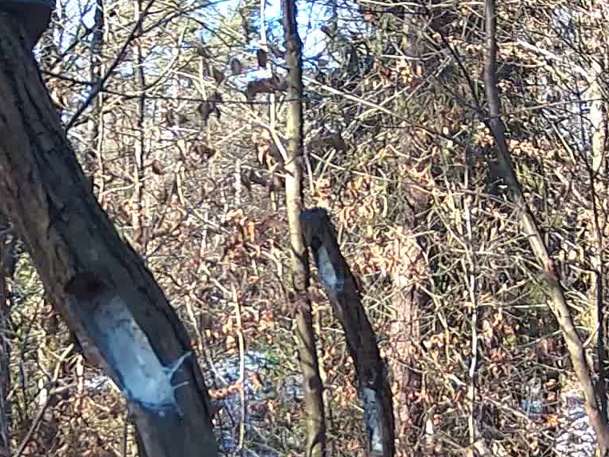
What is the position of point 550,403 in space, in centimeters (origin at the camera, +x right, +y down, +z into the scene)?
(163, 117, 833)

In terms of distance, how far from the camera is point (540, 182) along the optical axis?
861 centimetres

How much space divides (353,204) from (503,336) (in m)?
1.35

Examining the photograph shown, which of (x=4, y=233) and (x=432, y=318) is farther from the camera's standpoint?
(x=432, y=318)

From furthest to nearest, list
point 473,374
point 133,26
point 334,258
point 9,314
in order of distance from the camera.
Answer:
point 473,374, point 9,314, point 133,26, point 334,258

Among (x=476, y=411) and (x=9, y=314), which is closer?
(x=9, y=314)

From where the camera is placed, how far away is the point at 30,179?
2.80 meters

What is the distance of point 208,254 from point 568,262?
2.42 m

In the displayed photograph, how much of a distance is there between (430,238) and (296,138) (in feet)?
7.70

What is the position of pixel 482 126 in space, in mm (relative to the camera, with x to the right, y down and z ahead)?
(1167, -667, 8317)

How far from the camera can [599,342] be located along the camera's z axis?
6.86 meters

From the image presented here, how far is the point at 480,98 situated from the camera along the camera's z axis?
777cm

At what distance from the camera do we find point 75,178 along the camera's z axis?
2.85 m

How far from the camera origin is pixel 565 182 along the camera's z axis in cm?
803

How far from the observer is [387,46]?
868cm

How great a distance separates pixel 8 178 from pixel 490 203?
18.8ft

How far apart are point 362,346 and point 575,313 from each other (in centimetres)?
465

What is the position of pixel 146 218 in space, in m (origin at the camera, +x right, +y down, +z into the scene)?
(-0.89, -0.05, 6.98)

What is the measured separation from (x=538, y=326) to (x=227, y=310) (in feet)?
8.94

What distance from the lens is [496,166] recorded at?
8.44 metres

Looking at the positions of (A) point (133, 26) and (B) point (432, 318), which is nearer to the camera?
(A) point (133, 26)

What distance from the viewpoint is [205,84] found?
7038 mm

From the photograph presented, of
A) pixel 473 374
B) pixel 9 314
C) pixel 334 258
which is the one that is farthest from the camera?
pixel 473 374
